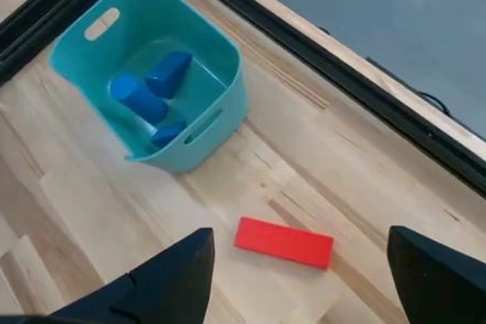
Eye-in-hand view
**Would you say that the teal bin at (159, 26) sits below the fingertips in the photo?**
no

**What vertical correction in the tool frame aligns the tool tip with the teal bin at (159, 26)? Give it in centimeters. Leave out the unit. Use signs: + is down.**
-8.0

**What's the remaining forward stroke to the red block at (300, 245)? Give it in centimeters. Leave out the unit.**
18.7

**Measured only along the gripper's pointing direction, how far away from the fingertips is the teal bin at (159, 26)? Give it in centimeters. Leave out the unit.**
37.9

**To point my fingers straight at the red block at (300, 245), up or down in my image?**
down

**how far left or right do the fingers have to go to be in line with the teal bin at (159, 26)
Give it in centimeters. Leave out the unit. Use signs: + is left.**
15.1

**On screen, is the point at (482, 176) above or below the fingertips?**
above

